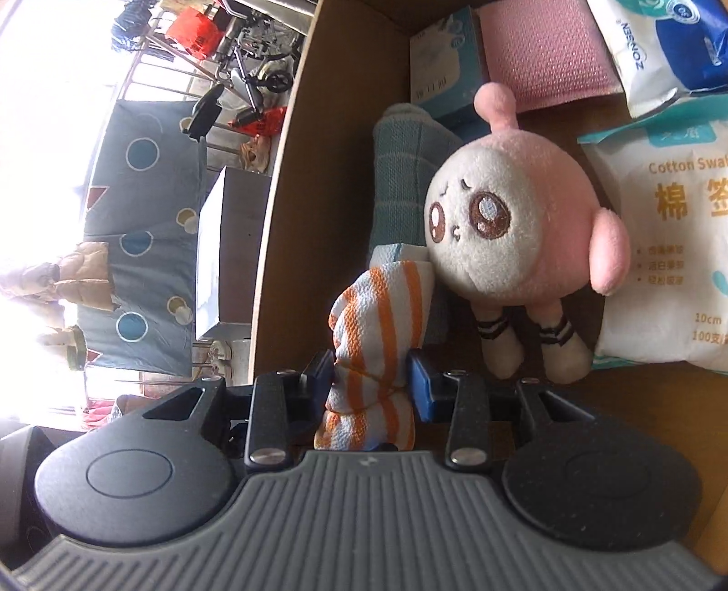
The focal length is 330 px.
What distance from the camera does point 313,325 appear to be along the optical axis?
212 mm

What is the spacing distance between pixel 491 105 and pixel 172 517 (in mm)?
207

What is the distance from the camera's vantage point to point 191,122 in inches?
58.17

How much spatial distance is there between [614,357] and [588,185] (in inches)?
3.25

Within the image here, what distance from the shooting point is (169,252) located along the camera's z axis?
1905mm

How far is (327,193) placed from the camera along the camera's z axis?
216 mm

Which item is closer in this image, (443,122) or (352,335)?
(352,335)

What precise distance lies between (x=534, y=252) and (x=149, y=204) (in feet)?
7.32

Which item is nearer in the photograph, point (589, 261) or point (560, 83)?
point (589, 261)

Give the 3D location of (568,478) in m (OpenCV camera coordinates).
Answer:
(0.036, 0.037, 0.046)

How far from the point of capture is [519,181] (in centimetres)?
13.1

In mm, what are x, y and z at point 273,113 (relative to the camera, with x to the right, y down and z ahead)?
(-547, -946, 1764)

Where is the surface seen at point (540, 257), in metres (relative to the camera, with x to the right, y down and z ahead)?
(0.072, -0.008, 0.130)

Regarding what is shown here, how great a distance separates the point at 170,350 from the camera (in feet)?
6.51

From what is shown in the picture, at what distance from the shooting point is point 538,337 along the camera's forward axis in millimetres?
176

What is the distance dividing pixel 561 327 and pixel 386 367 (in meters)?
0.09

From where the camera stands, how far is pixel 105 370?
1783 millimetres

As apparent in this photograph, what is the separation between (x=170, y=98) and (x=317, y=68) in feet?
7.53

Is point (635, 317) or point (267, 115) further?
point (267, 115)

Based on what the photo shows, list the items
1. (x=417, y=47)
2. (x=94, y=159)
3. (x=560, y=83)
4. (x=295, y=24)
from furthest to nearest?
(x=94, y=159)
(x=295, y=24)
(x=417, y=47)
(x=560, y=83)

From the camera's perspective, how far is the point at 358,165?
0.23 meters

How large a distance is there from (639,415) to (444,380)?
0.410 feet

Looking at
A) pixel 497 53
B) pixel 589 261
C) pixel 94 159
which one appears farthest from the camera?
pixel 94 159
